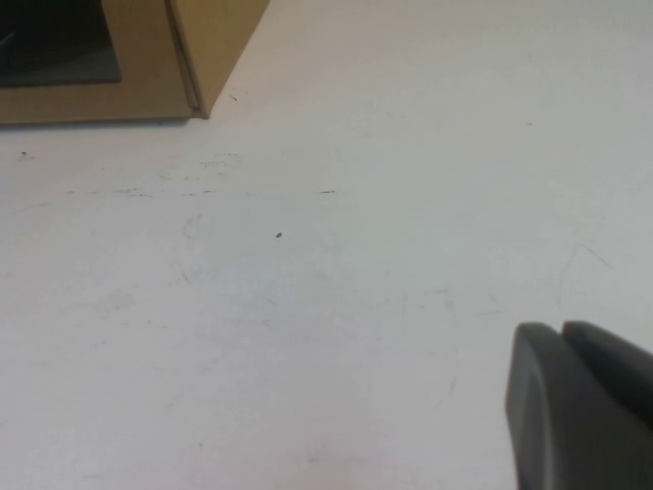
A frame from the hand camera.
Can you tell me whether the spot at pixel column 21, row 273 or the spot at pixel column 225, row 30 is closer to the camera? The spot at pixel column 21, row 273.
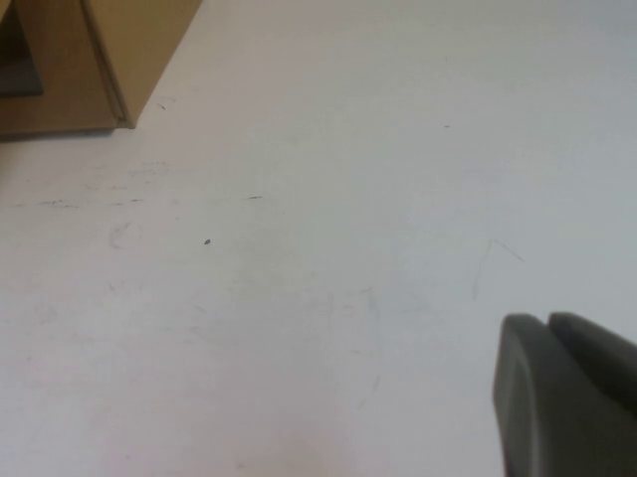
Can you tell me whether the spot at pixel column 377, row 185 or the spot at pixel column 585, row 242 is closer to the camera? The spot at pixel column 585, row 242.
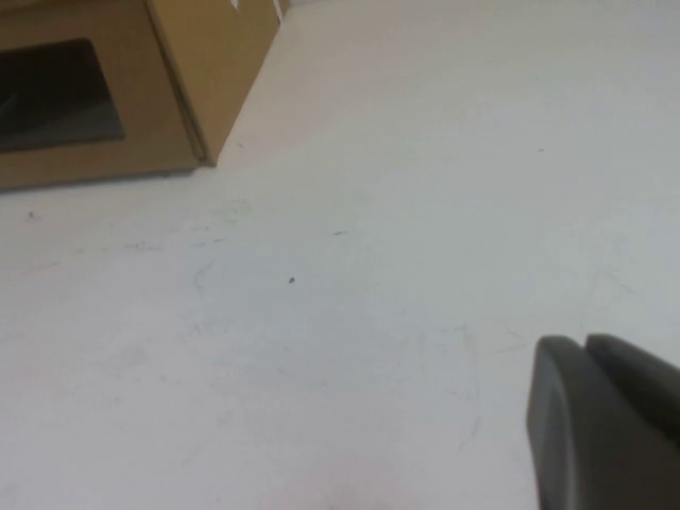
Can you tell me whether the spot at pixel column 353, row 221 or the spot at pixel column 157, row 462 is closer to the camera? The spot at pixel column 157, row 462.
